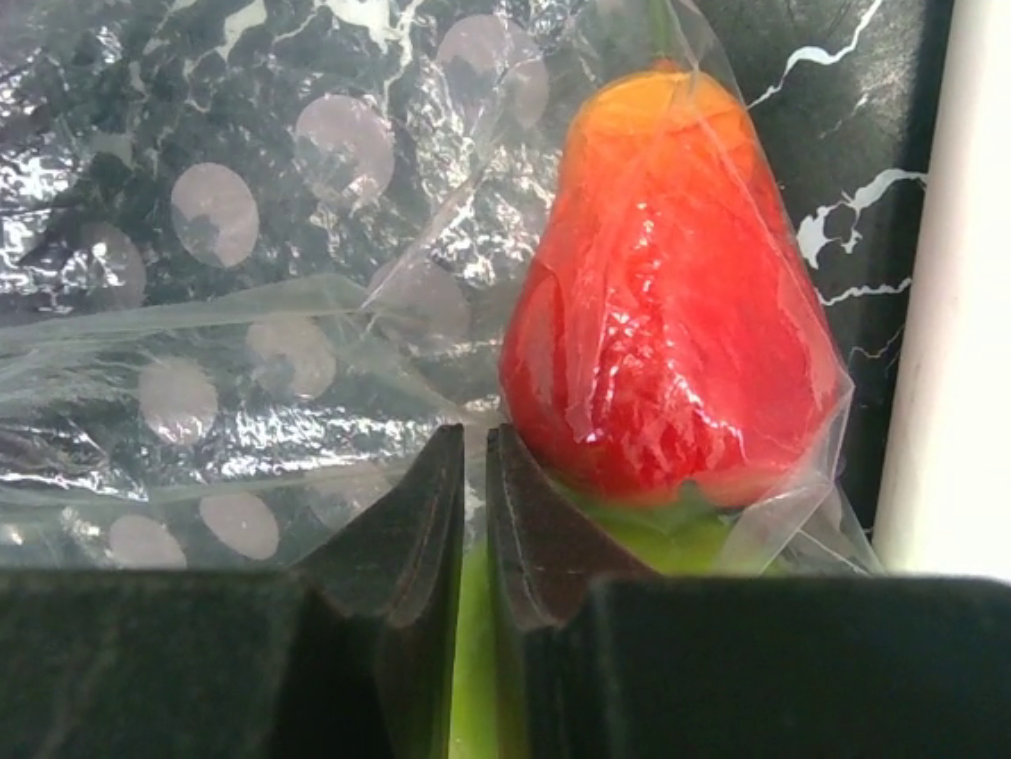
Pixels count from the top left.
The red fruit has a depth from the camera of 0.123 m.
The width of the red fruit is 0.054 m.
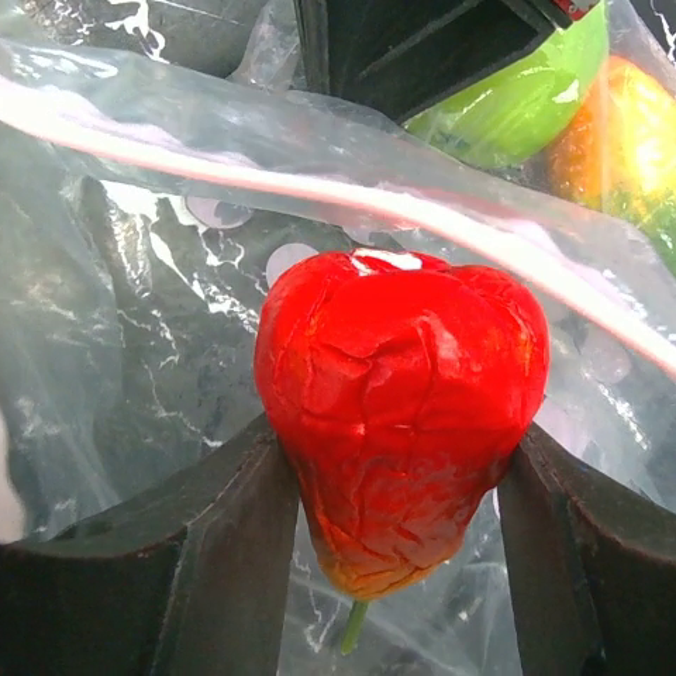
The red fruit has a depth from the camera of 0.102 m.
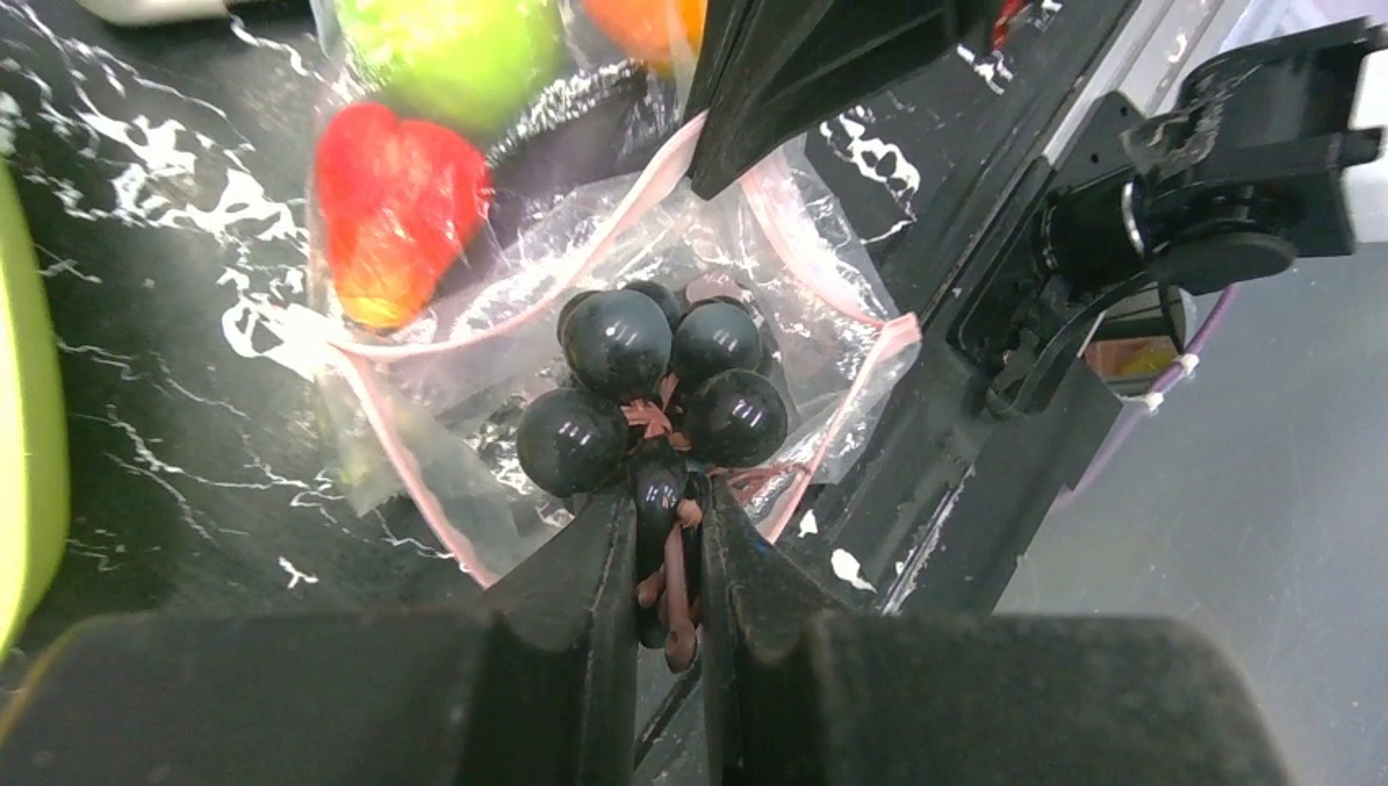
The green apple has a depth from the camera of 0.243 m.
